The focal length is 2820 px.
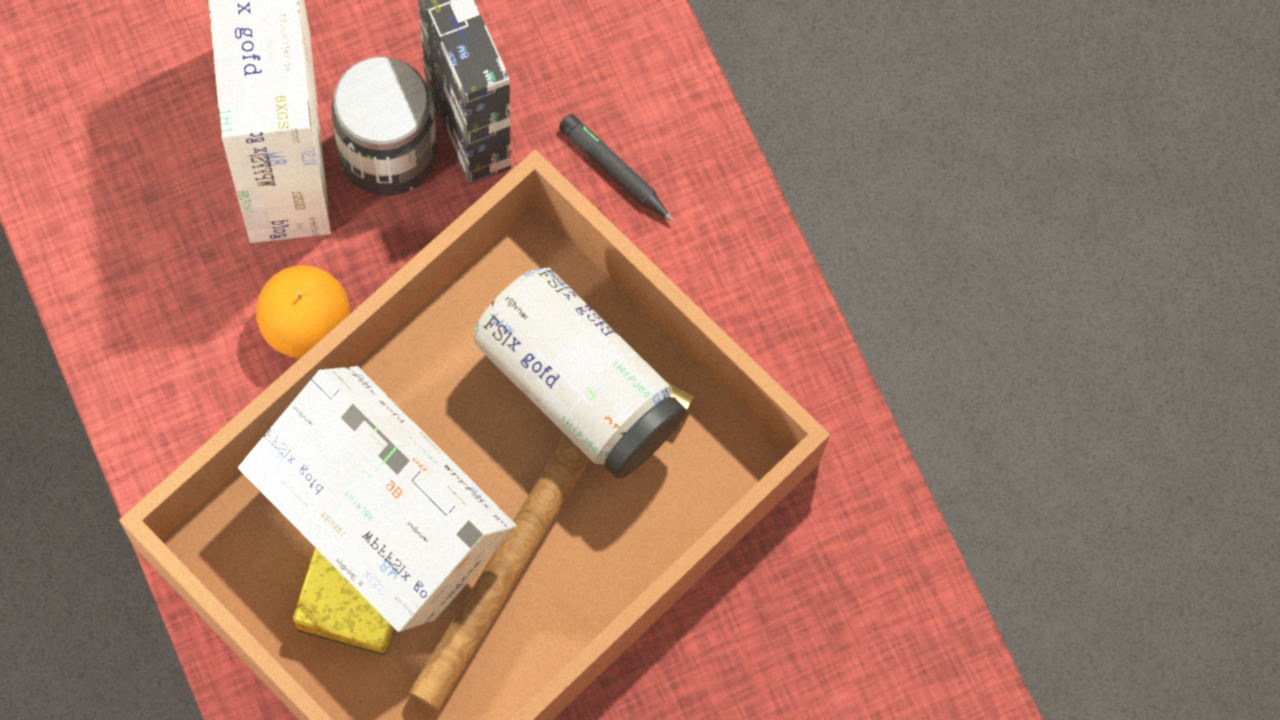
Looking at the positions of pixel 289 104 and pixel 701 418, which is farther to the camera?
pixel 701 418

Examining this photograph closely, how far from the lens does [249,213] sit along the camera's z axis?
204.0 centimetres

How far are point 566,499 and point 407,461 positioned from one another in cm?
16.6

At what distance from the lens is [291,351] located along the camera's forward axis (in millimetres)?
2033

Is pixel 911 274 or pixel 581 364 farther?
pixel 911 274

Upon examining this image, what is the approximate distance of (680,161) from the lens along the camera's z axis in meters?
2.13

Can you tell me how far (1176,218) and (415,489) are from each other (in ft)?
3.69

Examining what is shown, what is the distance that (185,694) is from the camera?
260.1 cm

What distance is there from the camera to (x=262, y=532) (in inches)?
79.81

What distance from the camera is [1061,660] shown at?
2.64 m

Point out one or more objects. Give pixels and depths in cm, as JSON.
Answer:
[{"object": "box", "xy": [270, 116], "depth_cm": 190.6}, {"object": "jar", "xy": [579, 371], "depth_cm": 197.0}]

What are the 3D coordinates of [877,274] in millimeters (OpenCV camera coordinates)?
(232, -84, 2753)

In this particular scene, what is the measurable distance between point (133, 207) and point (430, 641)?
0.40 metres

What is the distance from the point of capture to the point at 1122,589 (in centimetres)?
266.6

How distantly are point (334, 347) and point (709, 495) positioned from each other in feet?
0.96

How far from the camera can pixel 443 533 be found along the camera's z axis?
191.3 cm

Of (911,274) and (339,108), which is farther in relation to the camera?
(911,274)

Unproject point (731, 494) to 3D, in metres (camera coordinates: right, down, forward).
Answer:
(0.067, 0.098, 2.049)
